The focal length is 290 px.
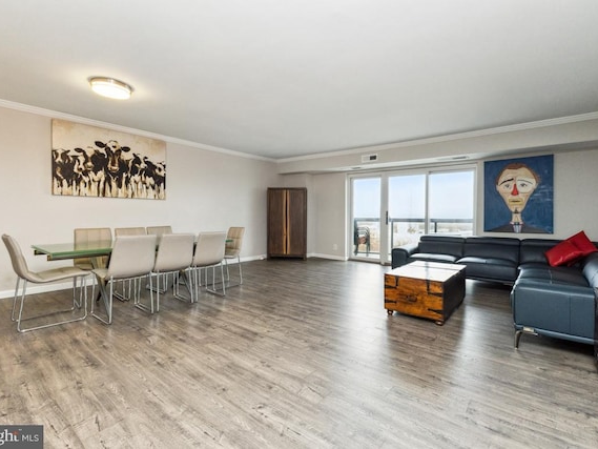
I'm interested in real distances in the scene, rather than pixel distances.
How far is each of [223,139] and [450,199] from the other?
455 centimetres

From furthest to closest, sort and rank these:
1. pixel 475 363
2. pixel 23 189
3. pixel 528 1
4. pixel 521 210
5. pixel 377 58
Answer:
pixel 521 210
pixel 23 189
pixel 377 58
pixel 475 363
pixel 528 1

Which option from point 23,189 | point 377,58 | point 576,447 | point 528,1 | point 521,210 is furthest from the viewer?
point 521,210

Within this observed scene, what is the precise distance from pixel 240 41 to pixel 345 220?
518 cm

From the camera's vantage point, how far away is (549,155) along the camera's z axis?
4543 millimetres

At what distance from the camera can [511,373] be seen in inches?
79.4

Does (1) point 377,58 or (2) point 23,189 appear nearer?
(1) point 377,58

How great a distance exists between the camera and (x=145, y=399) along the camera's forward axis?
5.86 feet

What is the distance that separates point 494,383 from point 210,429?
1798 mm

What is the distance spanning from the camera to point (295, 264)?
654 centimetres

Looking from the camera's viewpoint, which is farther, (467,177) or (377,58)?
(467,177)

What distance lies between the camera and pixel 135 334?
2.74 meters

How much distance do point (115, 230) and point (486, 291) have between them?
5.54 m

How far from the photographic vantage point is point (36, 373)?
207 cm

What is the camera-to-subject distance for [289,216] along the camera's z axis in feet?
23.3

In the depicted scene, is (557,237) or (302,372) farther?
(557,237)

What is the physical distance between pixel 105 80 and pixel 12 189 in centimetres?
223

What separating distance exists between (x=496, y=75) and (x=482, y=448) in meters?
3.08

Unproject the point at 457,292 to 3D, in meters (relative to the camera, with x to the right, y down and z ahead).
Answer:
(1.86, 0.80, 3.35)

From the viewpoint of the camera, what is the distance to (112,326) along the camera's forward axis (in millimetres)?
2935

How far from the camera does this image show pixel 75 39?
7.82ft

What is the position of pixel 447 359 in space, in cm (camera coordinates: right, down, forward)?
(115, 104, 223)

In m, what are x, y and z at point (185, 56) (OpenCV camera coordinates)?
(-0.99, -1.49, 2.61)
